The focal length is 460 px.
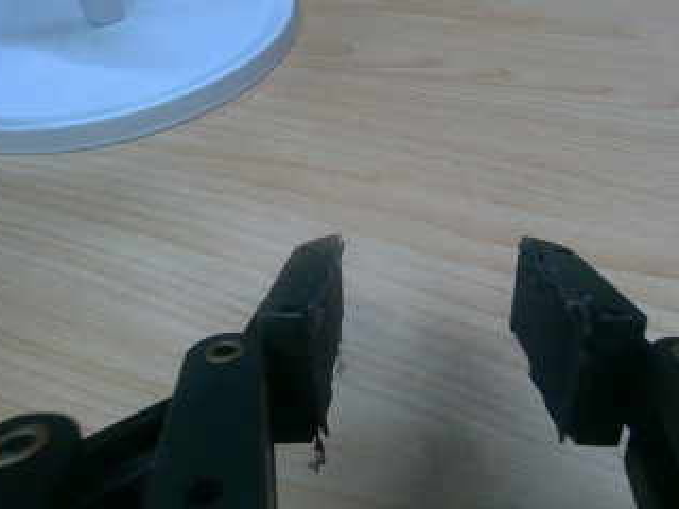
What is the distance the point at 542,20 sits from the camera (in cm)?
25.7

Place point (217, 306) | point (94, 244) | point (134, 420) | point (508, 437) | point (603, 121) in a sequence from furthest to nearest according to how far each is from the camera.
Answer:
point (603, 121)
point (94, 244)
point (217, 306)
point (508, 437)
point (134, 420)

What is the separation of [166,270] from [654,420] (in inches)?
5.84

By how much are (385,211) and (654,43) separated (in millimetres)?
192

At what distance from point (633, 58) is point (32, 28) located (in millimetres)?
325

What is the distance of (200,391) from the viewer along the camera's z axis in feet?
0.210

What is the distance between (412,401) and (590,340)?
6.8 centimetres

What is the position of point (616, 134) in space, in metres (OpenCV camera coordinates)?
(0.121, -0.053, 0.191)

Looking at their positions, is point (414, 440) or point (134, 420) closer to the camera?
point (134, 420)

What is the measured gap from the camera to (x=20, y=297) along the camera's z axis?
0.164m

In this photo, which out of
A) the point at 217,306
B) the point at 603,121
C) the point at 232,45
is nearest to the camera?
the point at 217,306

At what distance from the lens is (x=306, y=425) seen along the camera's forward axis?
0.079 metres

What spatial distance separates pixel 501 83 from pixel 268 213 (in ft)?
0.437

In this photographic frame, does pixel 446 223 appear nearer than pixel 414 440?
No

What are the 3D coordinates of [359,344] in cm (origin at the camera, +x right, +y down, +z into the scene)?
(0.6, 2.8, 14.1)

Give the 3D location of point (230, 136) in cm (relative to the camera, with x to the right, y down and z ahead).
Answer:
(-4.8, -5.2, 21.0)

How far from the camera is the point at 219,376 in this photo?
6.7 cm

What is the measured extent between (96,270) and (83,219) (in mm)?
28

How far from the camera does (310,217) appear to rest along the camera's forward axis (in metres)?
0.175

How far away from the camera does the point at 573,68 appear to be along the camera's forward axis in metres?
0.224

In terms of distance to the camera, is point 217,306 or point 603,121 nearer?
point 217,306

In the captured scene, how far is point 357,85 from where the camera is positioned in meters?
0.228

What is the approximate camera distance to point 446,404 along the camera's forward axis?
0.127m
